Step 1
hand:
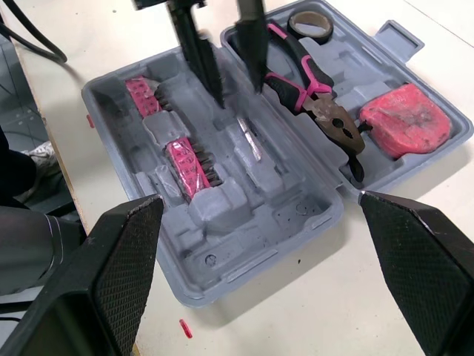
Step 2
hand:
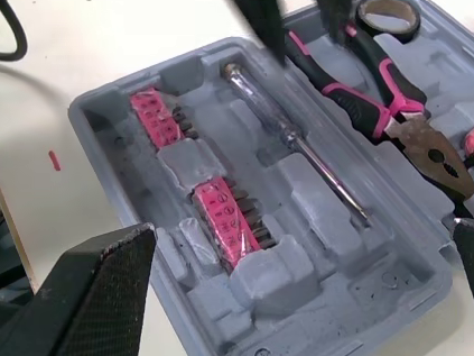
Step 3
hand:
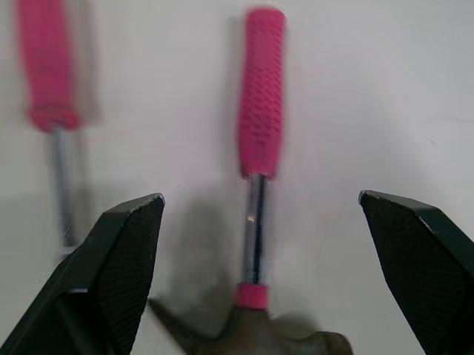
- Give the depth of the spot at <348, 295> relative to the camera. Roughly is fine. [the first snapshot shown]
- ~7 inches
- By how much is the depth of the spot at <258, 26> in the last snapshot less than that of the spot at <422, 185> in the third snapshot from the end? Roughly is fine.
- 2 inches
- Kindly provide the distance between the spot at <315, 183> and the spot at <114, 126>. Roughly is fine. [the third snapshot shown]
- ~4 inches
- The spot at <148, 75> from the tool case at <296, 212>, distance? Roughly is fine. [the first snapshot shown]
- ~7 inches
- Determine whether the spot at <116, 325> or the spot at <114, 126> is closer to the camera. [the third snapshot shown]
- The spot at <116, 325>
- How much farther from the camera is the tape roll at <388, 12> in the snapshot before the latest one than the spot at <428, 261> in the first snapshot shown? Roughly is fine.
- 10 inches
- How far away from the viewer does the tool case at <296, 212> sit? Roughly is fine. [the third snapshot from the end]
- ~8 inches
